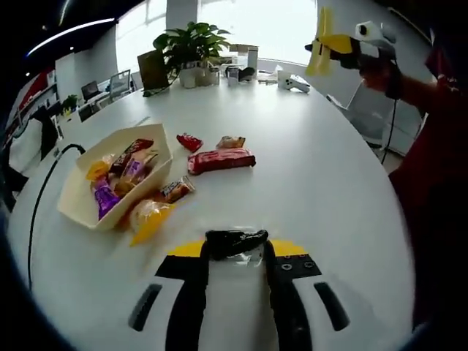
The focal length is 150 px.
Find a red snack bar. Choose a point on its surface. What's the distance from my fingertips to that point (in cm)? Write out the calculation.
Where the fingertips would meet: pixel (235, 232), depth ≈ 12.4 cm
Red snack bar: pixel (223, 159), depth ≈ 18.9 cm
Forward = object depth − fingertip depth = 18.9 − 12.4 = 6.5 cm
Right of the fingertips ≈ -1.6 cm
Down from the fingertips ≈ -6.8 cm
Total distance = √(forward² + right² + down²) = √(6.5² + (-1.6)² + (-6.8)²) = 9.5 cm
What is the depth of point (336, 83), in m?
1.59
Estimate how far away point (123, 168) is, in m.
0.17
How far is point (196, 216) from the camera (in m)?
0.14
